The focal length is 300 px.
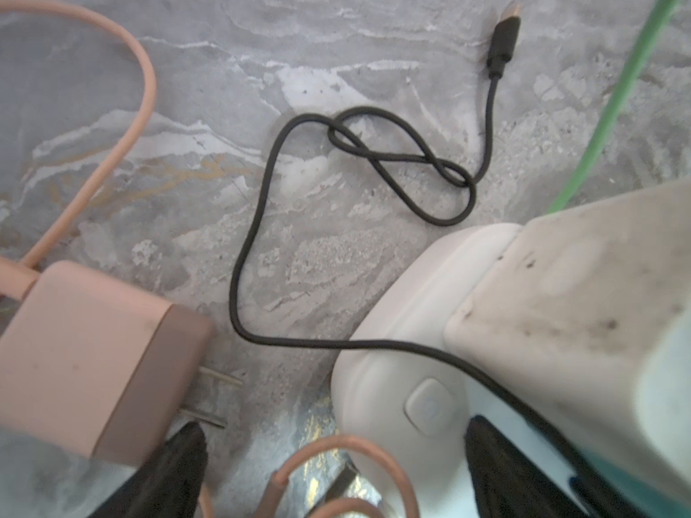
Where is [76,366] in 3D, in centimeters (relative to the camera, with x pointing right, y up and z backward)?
(-7.3, -2.7, -7.8)

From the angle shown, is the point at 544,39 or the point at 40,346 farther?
the point at 544,39

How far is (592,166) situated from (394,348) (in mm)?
142

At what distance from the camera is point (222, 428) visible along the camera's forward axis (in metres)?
0.111

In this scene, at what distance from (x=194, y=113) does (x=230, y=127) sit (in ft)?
0.043

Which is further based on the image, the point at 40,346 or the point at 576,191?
the point at 576,191

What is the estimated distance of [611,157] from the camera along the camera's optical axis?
0.155 m

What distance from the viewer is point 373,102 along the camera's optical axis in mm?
127

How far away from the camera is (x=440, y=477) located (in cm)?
9.5

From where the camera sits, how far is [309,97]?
0.121 meters

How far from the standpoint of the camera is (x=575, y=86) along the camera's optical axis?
0.495 ft

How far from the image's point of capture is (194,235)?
4.32 inches

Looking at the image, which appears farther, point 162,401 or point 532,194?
point 532,194

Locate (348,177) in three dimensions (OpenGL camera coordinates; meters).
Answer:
(0.001, 0.031, -0.124)

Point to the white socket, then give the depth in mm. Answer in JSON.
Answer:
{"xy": [382, 350], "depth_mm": 92}

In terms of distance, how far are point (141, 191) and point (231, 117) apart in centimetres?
4.2

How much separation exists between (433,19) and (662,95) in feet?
0.433

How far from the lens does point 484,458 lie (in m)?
0.083
